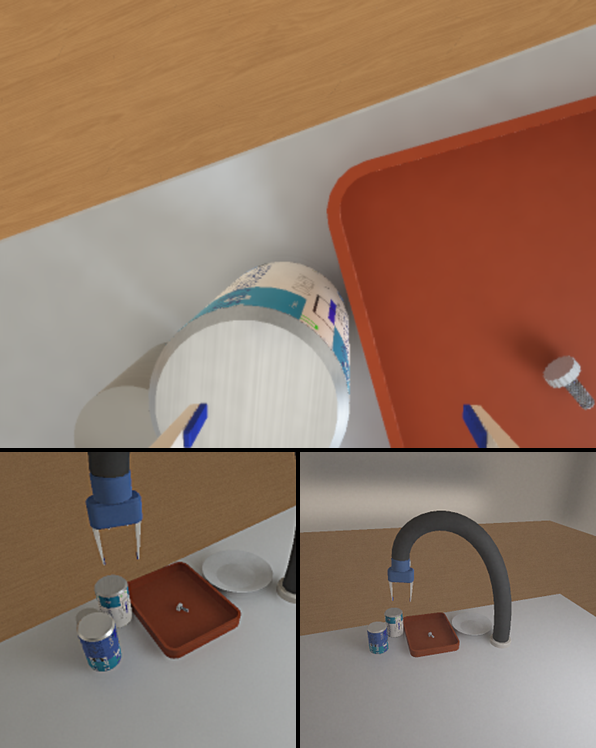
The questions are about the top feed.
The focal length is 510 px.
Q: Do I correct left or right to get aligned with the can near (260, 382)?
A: Pretty sure it's left.
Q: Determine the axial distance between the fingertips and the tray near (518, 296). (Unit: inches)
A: 5.7 inches ahead.
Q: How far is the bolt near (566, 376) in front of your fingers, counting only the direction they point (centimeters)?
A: Approximately 12.6 centimeters.
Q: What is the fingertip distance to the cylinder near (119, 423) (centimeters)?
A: The gap is 14.1 centimeters.
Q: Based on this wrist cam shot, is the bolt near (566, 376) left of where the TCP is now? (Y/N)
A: N
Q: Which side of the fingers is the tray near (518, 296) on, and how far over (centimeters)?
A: I'd say 10.2 centimeters to the right.
